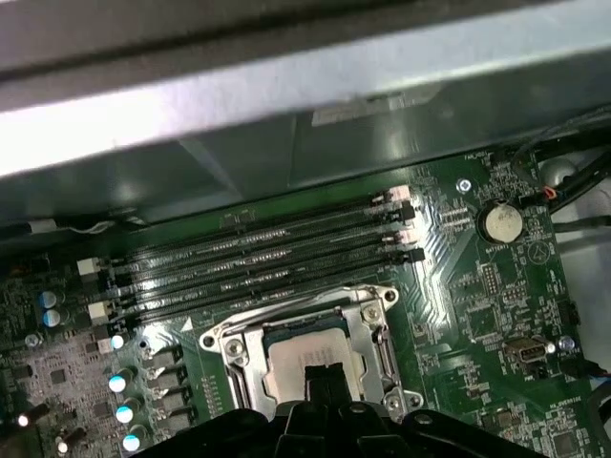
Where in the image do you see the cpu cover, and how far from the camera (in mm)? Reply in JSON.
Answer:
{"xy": [374, 329], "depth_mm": 189}

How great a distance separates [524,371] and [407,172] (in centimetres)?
12.3

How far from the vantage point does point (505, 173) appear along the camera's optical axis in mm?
201

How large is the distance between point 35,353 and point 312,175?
16.0 centimetres

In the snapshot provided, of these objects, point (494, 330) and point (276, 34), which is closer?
point (276, 34)

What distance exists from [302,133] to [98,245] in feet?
0.454

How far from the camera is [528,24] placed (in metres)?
0.046

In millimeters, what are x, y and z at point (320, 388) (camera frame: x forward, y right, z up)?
(133, 6, -55)

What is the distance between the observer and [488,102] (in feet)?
0.358

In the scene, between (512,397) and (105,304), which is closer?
(105,304)

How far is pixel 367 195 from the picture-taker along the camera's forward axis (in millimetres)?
193

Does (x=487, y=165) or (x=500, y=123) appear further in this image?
(x=487, y=165)

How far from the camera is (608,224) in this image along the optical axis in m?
0.219

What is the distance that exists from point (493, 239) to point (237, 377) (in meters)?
0.147

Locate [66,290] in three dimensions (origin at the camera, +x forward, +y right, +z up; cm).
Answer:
(18.5, -11.7, -2.8)

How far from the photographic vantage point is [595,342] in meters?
0.216

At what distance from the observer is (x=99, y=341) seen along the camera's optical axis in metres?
0.183

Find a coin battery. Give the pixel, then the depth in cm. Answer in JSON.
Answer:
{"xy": [499, 221], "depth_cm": 19.4}

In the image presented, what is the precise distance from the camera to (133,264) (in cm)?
18.5
